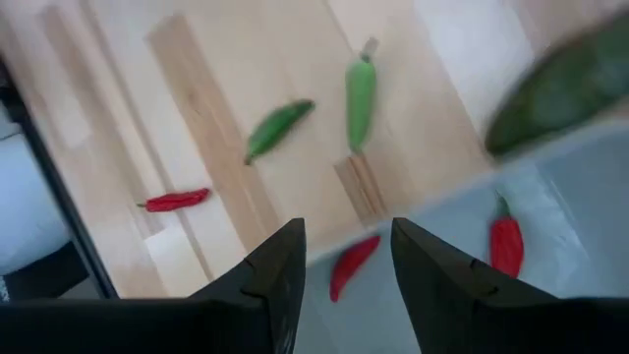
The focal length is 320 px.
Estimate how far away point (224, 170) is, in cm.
23.7
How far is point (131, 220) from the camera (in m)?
0.268
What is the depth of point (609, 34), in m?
0.143
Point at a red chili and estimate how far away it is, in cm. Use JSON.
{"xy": [355, 256], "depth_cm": 20.1}
